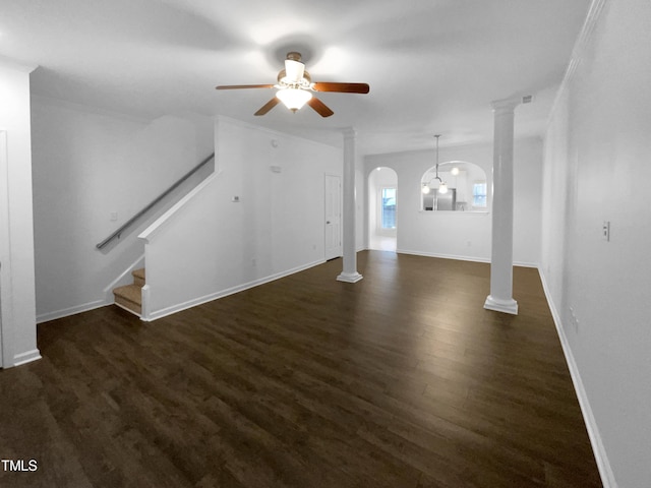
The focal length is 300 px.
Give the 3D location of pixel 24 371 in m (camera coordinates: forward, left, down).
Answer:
(2.52, 2.57, 1.09)

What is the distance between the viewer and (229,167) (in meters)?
4.48

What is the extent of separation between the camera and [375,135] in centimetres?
559

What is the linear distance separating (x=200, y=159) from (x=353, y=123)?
2.70 metres

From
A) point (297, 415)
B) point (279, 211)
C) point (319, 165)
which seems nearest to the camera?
point (297, 415)

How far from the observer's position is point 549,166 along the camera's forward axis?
14.6ft

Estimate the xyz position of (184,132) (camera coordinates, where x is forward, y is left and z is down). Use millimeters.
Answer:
(4887, 2330, -1842)

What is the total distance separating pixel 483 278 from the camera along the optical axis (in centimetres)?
541

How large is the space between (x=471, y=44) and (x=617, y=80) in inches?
46.3

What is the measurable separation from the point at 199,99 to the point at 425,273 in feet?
15.4

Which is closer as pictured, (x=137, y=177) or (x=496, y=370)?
(x=496, y=370)

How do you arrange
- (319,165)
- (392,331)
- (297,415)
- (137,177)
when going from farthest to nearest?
1. (319,165)
2. (137,177)
3. (392,331)
4. (297,415)

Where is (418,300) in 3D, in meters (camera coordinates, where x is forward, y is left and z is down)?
(4.21, -1.33, 0.80)

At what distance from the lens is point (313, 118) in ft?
14.6

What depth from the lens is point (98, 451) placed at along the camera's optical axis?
168cm

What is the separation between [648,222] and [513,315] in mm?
2815

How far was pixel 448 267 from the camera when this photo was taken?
6266 millimetres

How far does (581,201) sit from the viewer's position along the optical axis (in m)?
2.27

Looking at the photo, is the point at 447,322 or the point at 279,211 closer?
the point at 447,322

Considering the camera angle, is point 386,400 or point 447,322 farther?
point 447,322

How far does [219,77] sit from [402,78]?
1842mm

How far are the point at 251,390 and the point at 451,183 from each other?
33.5 feet

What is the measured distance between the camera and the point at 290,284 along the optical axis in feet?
16.8
